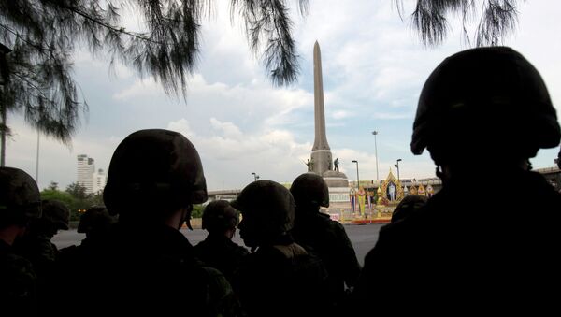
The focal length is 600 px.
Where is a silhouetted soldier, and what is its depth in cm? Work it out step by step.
Pixel: (323, 234)
Opposite edges: (299, 176), (344, 309)
Apparent size = √((344 - 299)² + (309 - 176)²) = 140 px
True size ≈ 100.0 cm
Distance from the camera = focal length × true size / apparent size = 600 × 100.0 / 140 = 428.6 cm
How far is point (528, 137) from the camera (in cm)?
365.8
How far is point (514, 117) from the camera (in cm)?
365.6
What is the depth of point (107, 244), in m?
3.759
